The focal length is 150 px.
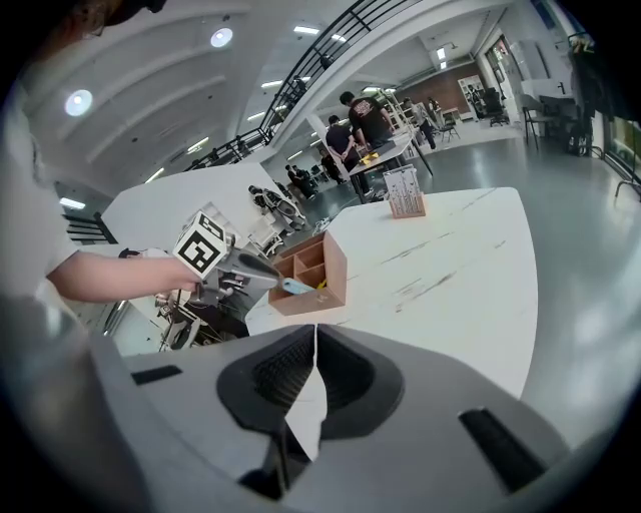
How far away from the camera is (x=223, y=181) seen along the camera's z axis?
122.29 inches

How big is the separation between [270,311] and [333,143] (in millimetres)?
2788

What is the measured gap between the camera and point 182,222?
8.556 ft

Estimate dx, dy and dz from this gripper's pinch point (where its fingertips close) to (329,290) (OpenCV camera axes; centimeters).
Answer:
(2.7, 2.1, 19.2)

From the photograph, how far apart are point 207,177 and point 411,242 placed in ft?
13.806

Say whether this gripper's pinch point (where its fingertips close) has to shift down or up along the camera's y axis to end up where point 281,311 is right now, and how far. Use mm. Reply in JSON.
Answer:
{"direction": "down", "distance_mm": 106}

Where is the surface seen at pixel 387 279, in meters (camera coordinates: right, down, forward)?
(0.146, 0.056, 0.308)

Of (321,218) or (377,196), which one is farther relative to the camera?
(321,218)

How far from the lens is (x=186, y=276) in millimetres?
216

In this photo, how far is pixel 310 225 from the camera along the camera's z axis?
3318mm

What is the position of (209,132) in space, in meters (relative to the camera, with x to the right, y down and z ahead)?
(-4.452, -4.910, 4.377)

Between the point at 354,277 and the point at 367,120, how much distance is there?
2472 mm

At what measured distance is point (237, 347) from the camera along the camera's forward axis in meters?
0.067

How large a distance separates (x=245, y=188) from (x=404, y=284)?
4.073 m

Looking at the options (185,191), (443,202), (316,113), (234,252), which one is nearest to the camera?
(234,252)

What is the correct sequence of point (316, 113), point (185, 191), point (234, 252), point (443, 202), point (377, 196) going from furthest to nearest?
1. point (316, 113)
2. point (185, 191)
3. point (377, 196)
4. point (443, 202)
5. point (234, 252)

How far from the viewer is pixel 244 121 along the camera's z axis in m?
4.554

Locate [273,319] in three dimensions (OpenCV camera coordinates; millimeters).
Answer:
(-140, 204, 436)

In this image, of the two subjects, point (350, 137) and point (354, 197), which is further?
point (354, 197)

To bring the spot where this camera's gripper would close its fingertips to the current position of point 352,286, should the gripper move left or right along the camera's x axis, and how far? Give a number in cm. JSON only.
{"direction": "right", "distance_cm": 8.6}

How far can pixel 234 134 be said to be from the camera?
4.867 metres

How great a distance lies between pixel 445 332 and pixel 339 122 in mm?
3096

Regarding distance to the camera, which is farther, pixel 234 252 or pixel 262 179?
pixel 262 179

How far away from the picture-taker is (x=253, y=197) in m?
3.525

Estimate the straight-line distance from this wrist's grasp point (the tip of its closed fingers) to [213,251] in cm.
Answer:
18.8

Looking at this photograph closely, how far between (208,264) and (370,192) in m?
2.927

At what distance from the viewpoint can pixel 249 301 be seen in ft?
7.907
